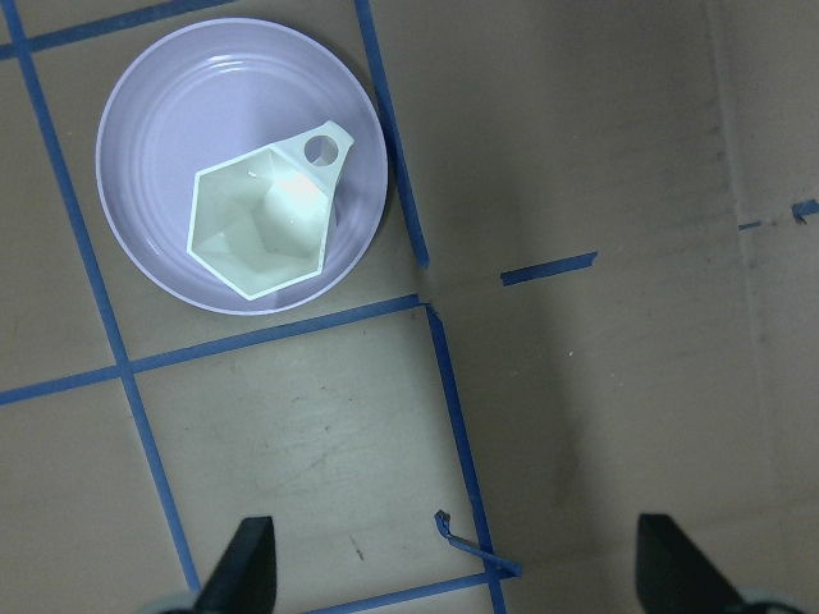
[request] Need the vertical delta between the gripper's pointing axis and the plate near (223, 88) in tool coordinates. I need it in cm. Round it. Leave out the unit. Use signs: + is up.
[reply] +18
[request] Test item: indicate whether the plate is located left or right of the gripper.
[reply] left
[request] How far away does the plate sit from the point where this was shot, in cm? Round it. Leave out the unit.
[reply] 42
